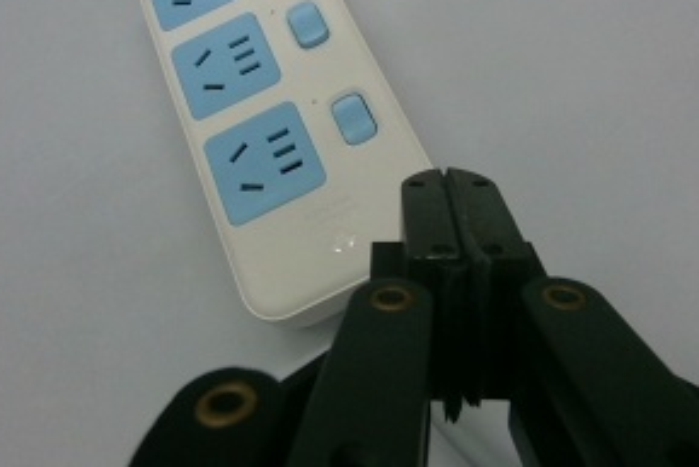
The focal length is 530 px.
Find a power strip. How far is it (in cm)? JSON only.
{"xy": [305, 151], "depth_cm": 17.2}
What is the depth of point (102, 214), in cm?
20.7
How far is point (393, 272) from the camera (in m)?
0.086
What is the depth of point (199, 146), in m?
0.178
